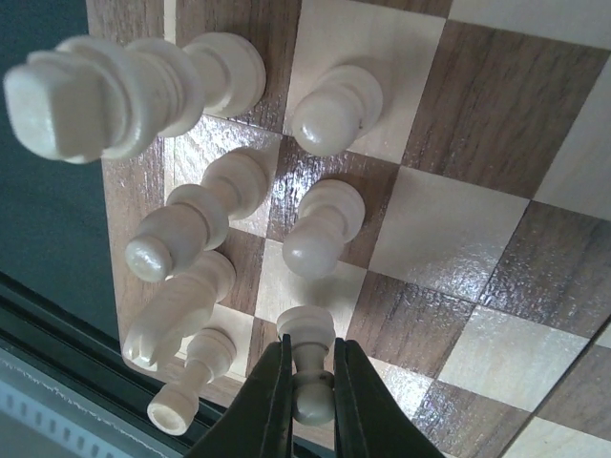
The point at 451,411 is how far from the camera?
116 millimeters
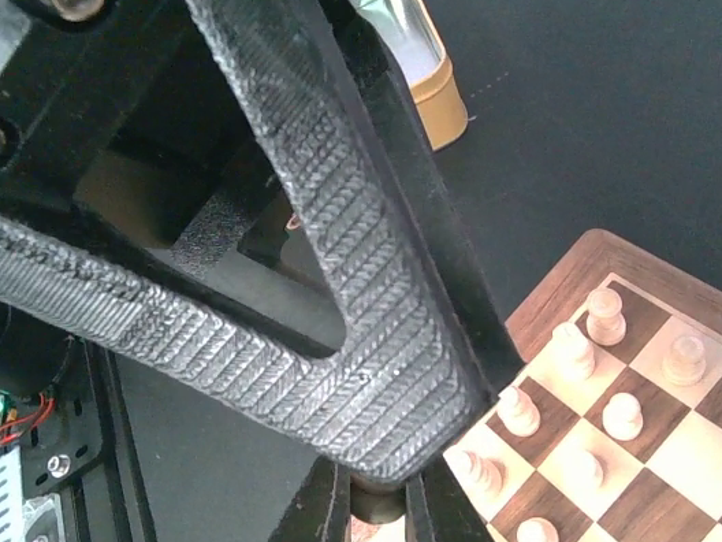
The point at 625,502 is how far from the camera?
208 millimeters
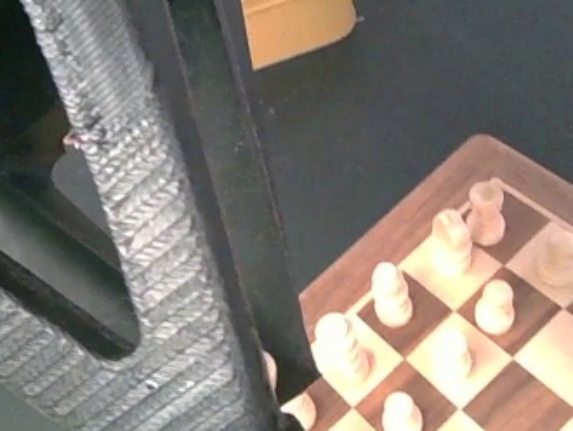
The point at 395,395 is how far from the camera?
277 millimeters
